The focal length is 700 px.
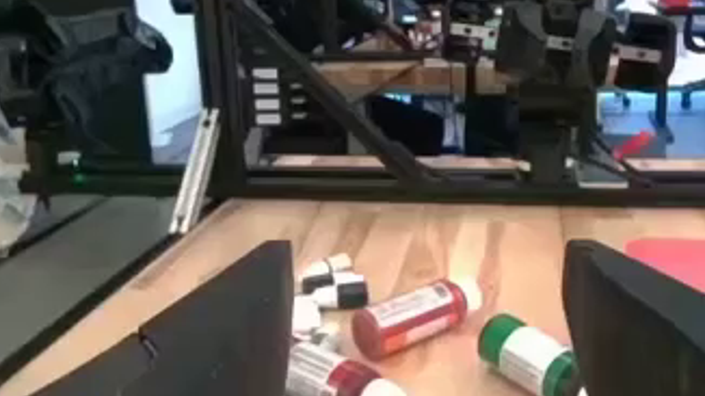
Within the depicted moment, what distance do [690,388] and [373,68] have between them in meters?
1.79

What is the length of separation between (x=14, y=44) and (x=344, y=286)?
454mm

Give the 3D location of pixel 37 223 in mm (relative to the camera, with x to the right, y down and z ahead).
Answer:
(-1403, 113, 3200)

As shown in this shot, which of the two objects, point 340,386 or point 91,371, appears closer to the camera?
point 91,371

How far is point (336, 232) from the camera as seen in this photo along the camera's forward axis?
0.71 meters

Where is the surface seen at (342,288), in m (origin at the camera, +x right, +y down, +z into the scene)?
(-0.007, 0.070, 0.549)

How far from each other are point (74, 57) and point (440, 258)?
1.655ft

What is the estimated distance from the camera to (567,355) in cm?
40.5

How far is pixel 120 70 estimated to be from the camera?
3.073ft

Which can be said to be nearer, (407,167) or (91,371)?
(91,371)

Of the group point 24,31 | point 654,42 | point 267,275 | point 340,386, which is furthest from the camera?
point 24,31

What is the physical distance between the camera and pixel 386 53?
195.9 centimetres

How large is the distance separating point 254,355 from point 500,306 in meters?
0.48

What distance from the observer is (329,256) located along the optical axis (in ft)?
2.14

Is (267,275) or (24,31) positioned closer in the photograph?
(267,275)

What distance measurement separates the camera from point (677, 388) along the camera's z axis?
0.08m

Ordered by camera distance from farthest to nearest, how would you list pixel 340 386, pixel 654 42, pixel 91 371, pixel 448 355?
pixel 654 42 → pixel 448 355 → pixel 340 386 → pixel 91 371

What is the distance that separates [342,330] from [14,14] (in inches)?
20.02

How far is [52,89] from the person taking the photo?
31.44 inches

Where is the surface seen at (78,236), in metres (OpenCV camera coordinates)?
(-1.175, 0.165, 3.084)

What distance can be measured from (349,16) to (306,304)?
1.65m

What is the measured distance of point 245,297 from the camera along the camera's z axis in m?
0.09

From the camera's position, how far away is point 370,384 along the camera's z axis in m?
0.40
